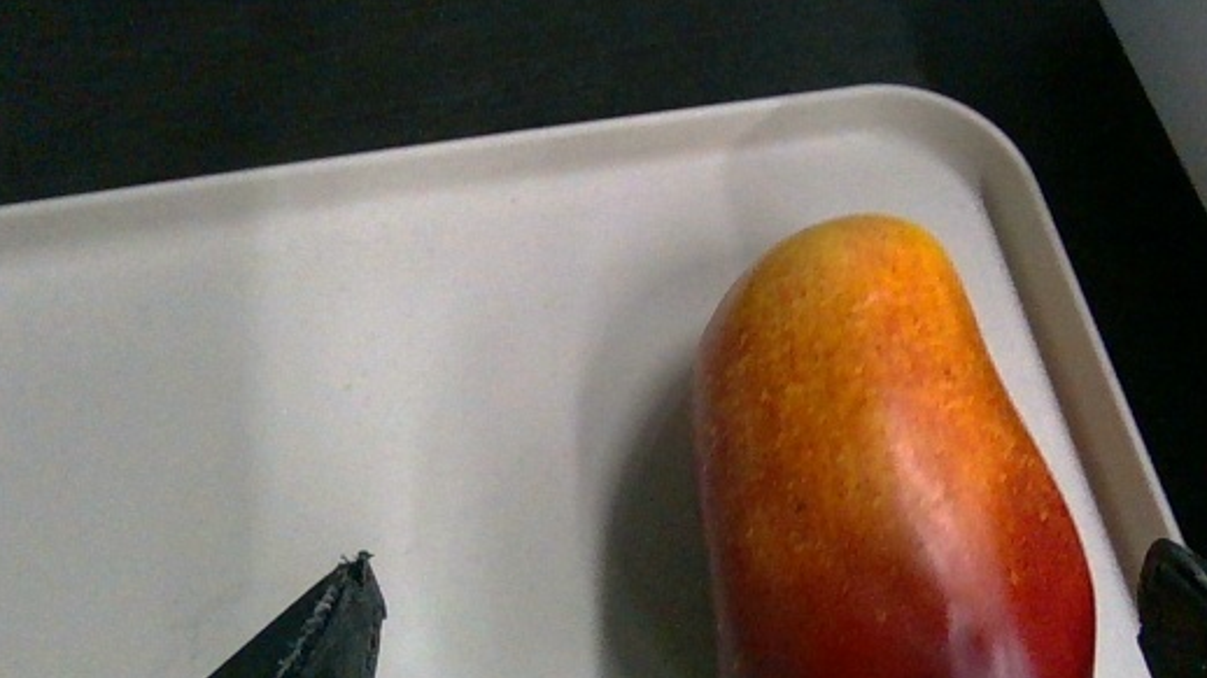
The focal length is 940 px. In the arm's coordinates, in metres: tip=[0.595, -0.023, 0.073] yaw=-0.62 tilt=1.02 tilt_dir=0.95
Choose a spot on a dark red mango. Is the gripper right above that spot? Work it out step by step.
Dark red mango: pixel (895, 571)
Spot straight below the gripper: (738, 651)
Gap right in the picture ≈ 0.023 m
Gap up in the picture ≈ 0.009 m
Picture right, in the arm's axes = (cos(yaw), sin(yaw)) = (cos(-0.62), sin(-0.62)) = (0.814, -0.581)
Picture up, in the arm's axes = (-sin(yaw), cos(yaw)) = (0.581, 0.814)
Move = gap right × picture right + gap up × picture up = 0.023 × (0.814, -0.581) + 0.009 × (0.581, 0.814) = (0.024, -0.006) m
New position = tip + move = (0.595, -0.023) + (0.024, -0.006) = (0.619, -0.029) m
Distance to move = √(0.024² + (-0.006)²) = 0.025 m
Lined up (within 0.02 m)? 0.025 ≥ 0.02, so no
